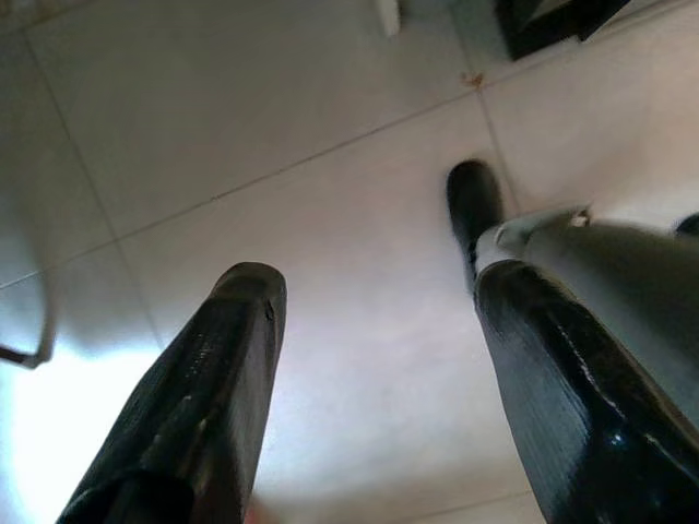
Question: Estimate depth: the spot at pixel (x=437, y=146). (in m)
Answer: About 0.585 m

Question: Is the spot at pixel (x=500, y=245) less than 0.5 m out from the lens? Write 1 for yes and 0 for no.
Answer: 1

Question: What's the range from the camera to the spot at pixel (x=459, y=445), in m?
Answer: About 0.650 m

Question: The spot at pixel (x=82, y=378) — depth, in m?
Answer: About 0.726 m

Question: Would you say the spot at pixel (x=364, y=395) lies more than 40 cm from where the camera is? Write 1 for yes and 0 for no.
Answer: 1

